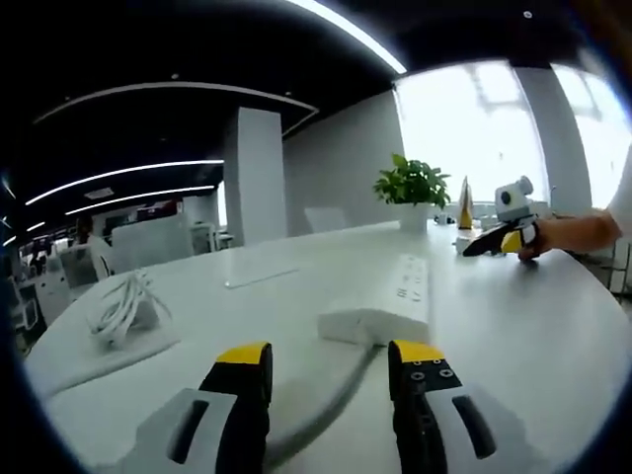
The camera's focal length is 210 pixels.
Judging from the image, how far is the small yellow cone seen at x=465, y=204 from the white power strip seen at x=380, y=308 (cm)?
Approximately 93 centimeters.
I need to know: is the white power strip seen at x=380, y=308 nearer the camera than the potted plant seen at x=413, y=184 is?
Yes.
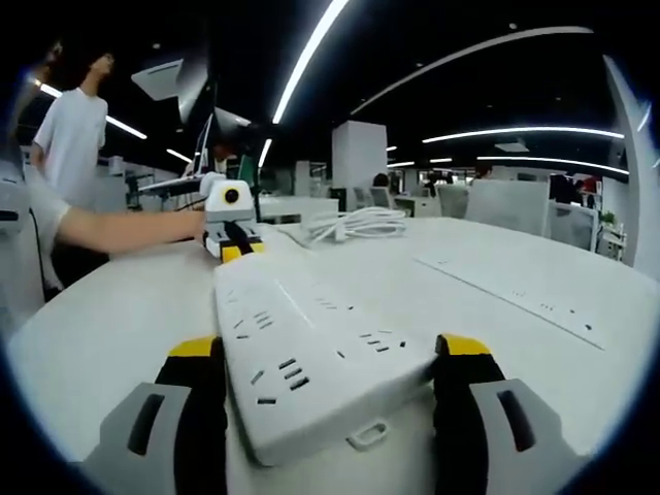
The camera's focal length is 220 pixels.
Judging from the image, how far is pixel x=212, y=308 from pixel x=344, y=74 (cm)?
Approximately 387 centimeters.
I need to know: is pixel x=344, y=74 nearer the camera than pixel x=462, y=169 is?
Yes.
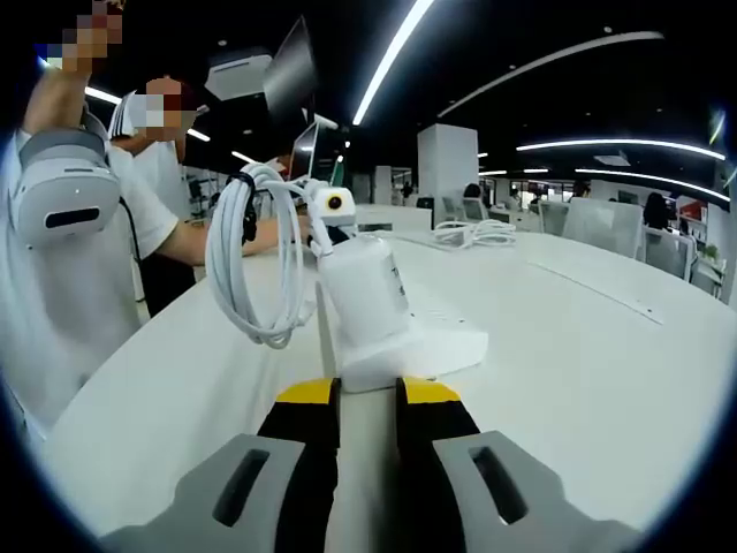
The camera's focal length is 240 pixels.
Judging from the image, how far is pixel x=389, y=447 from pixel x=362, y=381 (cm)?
Approximately 4 centimeters.
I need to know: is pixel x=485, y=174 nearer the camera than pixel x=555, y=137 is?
No.
